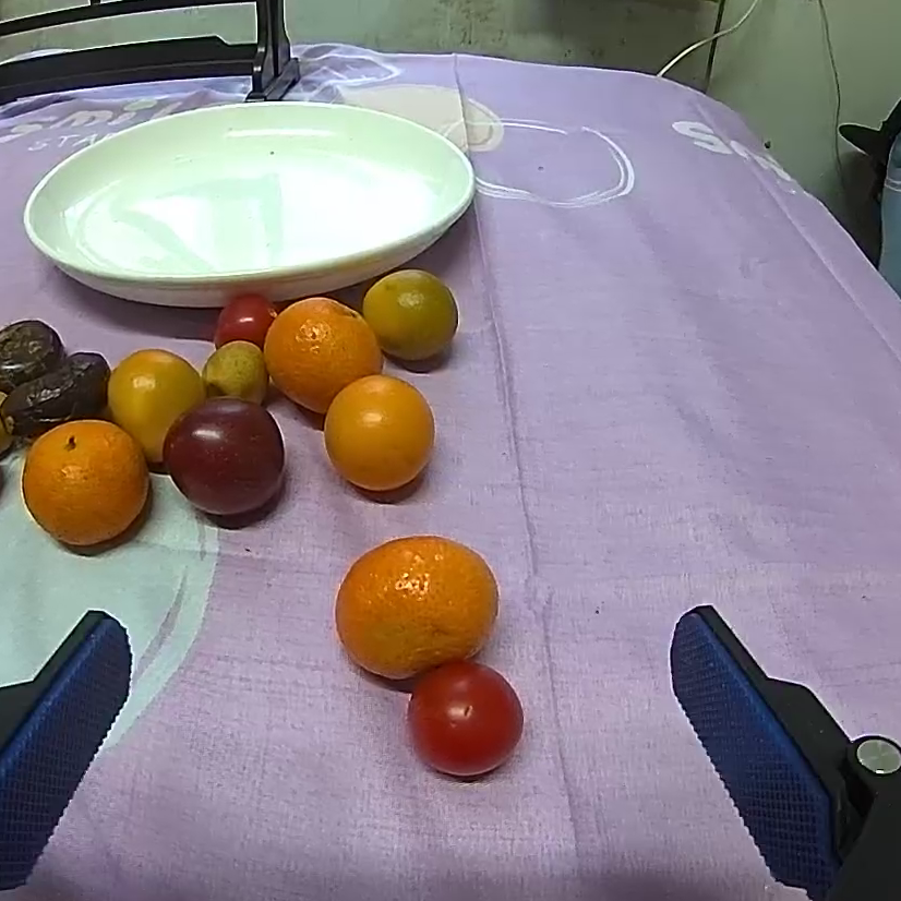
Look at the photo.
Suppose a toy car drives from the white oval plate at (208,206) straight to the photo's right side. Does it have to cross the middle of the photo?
yes
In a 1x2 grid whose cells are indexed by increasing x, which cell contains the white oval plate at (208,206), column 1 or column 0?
column 0
